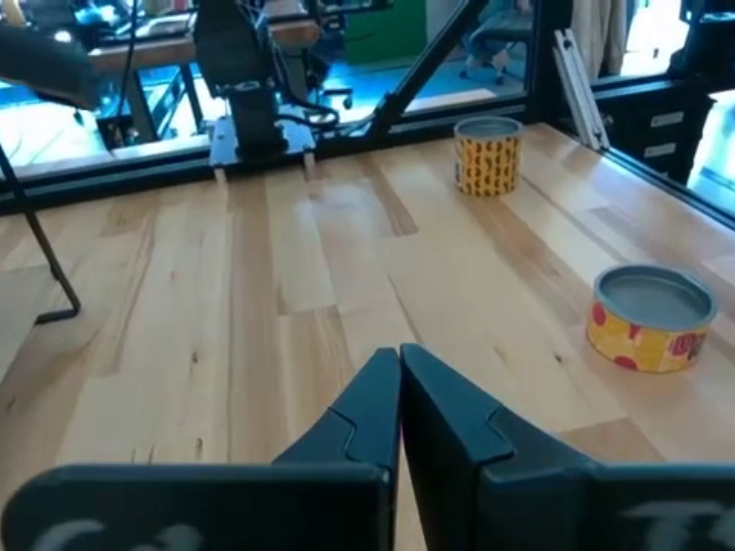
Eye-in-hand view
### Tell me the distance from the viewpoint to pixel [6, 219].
21.4 inches.

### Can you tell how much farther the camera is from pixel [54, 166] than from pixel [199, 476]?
23.6 inches.

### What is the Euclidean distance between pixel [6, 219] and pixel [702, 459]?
26.1 inches.

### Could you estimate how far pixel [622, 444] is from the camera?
9.9 inches.

